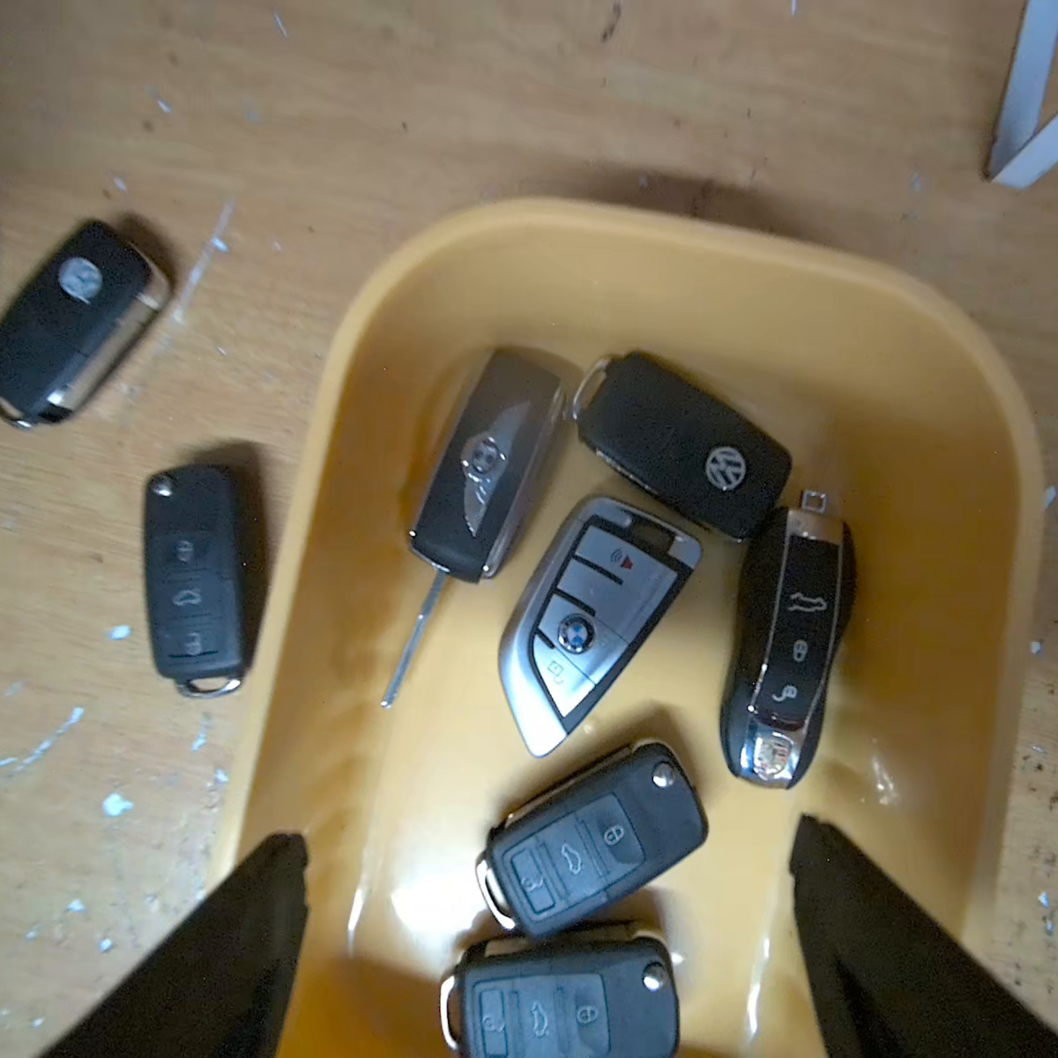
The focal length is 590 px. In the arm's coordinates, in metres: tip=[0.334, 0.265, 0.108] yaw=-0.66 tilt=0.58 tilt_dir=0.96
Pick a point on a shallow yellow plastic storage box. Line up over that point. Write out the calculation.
Shallow yellow plastic storage box: pixel (960, 439)
Going straight down, the gripper lands at: (548, 737)
Offset right in the picture ≈ 0.102 m
Offset up in the picture ≈ 0.076 m
Picture right, in the arm's axes = (cos(yaw), sin(yaw)) = (cos(-0.66), sin(-0.66)) = (0.790, -0.613)
Picture up, in the arm's axes = (-sin(yaw), cos(yaw)) = (0.613, 0.790)
Move = offset right × picture right + offset up × picture up = 0.102 × (0.790, -0.613) + 0.076 × (0.613, 0.790) = (0.127, -0.002) m
Goal = tip + move = (0.334, 0.265) + (0.127, -0.002) = (0.461, 0.263) m
Length of the move = √(0.127² + (-0.002)²) = 0.127 m
Already lined up (within 0.02 m)? 0.127 ≥ 0.02, so no
